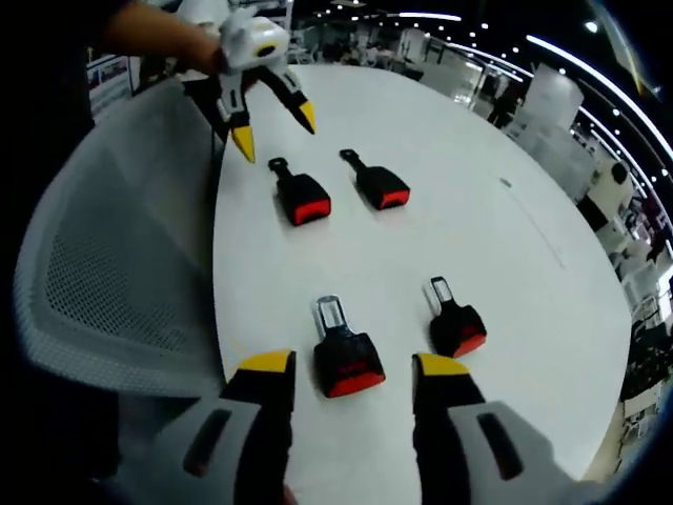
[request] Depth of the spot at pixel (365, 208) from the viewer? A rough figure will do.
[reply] 28 cm.
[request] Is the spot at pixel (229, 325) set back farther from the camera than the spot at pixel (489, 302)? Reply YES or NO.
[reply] NO.
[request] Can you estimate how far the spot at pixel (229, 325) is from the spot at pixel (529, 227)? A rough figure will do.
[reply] 52 cm.
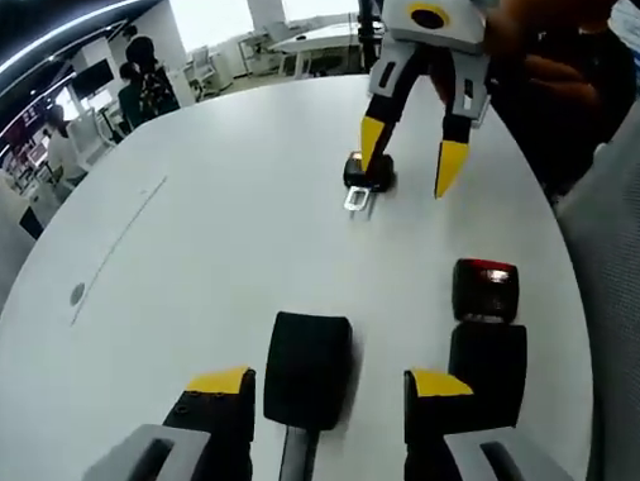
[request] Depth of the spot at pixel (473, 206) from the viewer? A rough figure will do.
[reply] 24 cm.
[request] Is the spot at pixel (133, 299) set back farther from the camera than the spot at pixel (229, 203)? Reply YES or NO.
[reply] NO.
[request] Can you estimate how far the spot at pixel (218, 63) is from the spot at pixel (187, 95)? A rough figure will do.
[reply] 105 cm.
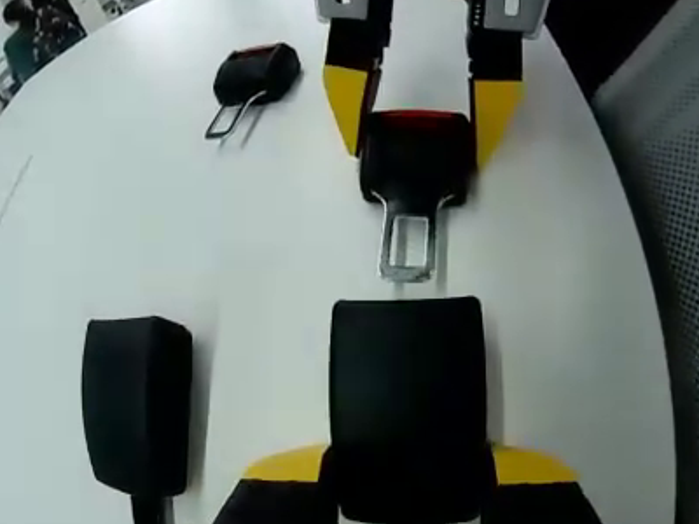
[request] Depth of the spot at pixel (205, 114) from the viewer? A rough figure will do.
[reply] 23 cm.
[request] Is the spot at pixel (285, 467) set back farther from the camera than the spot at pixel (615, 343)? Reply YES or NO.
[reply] NO.
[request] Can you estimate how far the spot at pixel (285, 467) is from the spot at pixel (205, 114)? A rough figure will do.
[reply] 23 cm.
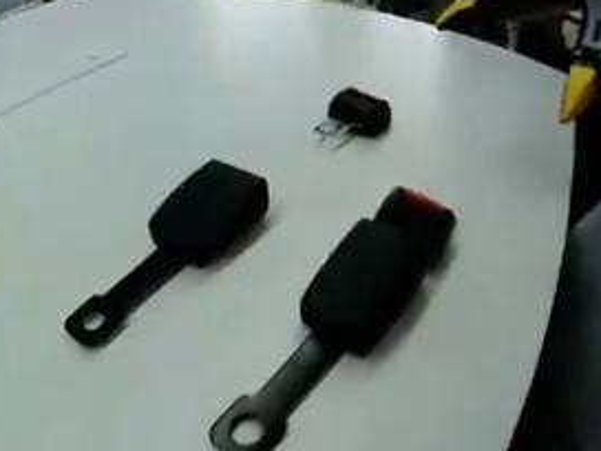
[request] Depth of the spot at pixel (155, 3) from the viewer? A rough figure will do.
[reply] 81 cm.
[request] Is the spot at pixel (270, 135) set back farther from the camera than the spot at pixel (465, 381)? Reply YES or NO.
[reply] YES.
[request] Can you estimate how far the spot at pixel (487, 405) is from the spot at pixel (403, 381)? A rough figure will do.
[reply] 5 cm.
